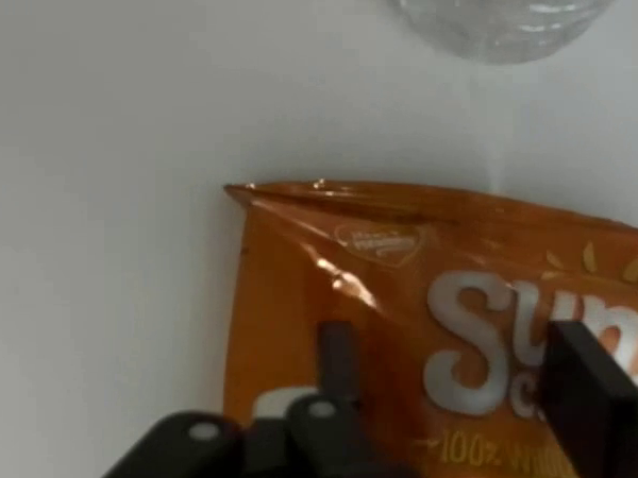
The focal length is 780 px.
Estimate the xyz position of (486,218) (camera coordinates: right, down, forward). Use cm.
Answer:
(4.2, -0.5, 19.9)

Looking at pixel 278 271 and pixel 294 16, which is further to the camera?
pixel 294 16

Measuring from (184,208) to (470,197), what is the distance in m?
0.075

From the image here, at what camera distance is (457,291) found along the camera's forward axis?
0.589 feet

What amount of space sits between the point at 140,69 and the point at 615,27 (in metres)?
0.138

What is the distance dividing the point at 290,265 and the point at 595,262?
0.075 metres

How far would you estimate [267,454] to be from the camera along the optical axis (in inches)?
4.73

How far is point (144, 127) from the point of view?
20.8 centimetres

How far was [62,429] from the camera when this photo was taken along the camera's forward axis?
0.190 meters

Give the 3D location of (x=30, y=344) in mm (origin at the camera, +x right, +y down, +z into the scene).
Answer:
(-72, 26, 193)

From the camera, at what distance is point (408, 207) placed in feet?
0.662

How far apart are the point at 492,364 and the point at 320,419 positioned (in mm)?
63

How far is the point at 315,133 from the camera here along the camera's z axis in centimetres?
21.5

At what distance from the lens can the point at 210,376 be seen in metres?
0.197

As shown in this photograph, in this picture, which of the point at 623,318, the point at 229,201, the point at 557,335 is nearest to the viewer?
the point at 557,335

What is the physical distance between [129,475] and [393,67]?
5.88 inches

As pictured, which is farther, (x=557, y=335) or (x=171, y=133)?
(x=171, y=133)

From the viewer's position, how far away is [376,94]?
22.0 cm

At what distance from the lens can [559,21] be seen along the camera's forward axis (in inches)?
7.80

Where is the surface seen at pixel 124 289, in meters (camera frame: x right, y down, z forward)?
(-0.050, 0.013, 0.199)

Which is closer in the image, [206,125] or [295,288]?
[295,288]

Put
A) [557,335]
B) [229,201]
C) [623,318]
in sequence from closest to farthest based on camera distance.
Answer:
[557,335] < [623,318] < [229,201]

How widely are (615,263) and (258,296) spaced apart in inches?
3.48
